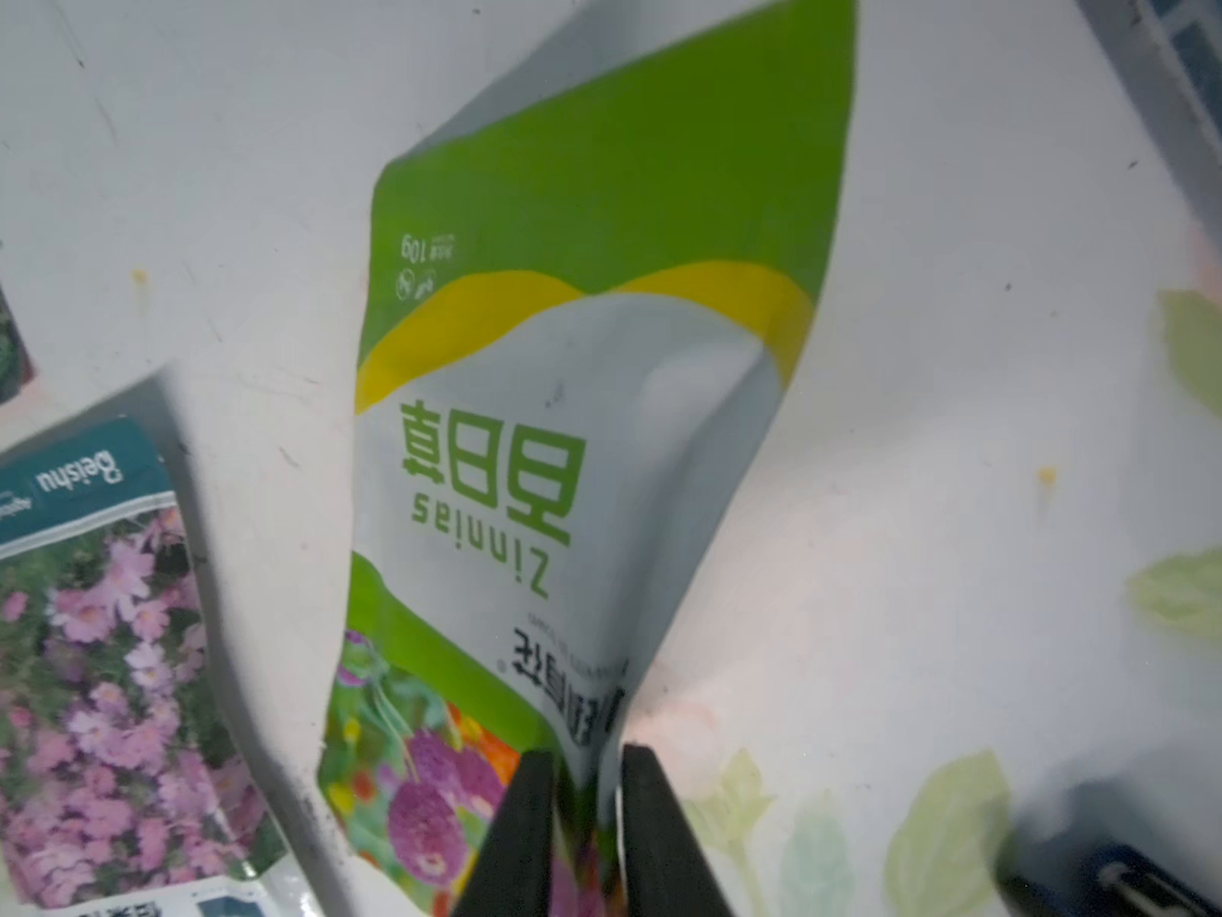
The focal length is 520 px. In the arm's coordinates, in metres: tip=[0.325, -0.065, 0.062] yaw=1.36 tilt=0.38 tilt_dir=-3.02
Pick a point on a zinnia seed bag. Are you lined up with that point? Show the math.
Zinnia seed bag: pixel (493, 501)
Going straight down, the gripper lands at: (577, 768)
Error right in the image ≈ -0.020 m
Error up in the image ≈ 0.043 m
Image right, in the arm's axes = (cos(yaw), sin(yaw)) = (cos(1.36), sin(1.36)) = (0.209, 0.978)
Image up, in the arm's axes = (-sin(yaw), cos(yaw)) = (-0.978, 0.209)
Move = error right · image right + error up · image up = -0.020 · (0.209, 0.978) + 0.043 · (-0.978, 0.209) = (-0.046, -0.011) m
Target = tip + move = (0.325, -0.065) + (-0.046, -0.011) = (0.279, -0.076) m
Length of the move = √((-0.046)² + (-0.011)²) = 0.047 m
Lined up (within 0.02 m)? 0.047 ≥ 0.02, so no
